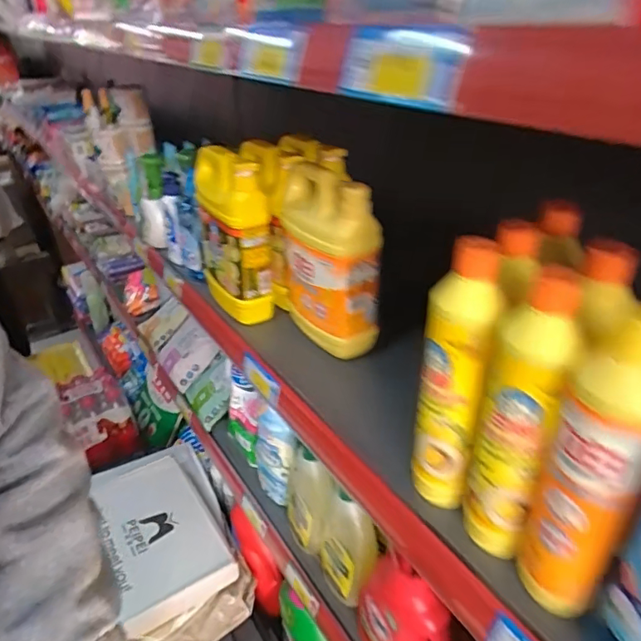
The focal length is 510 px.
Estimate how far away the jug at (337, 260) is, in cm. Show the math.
Endpoints: (332, 169), (332, 355)
Real size ~ 23.2 cm
Size in the image = 355 - 169 = 186 px
Depth = focal length * real size / size in the image = 510 * 23.2 / 186 = 63.6 cm
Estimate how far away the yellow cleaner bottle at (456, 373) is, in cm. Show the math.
Endpoints: (483, 238), (426, 501)
Real size ~ 21.6 cm
Size in the image = sqrt((483 - 426)**2 + (501 - 238)**2) = 269 px
Depth = focal length * real size / size in the image = 510 * 21.6 / 269 = 41.0 cm
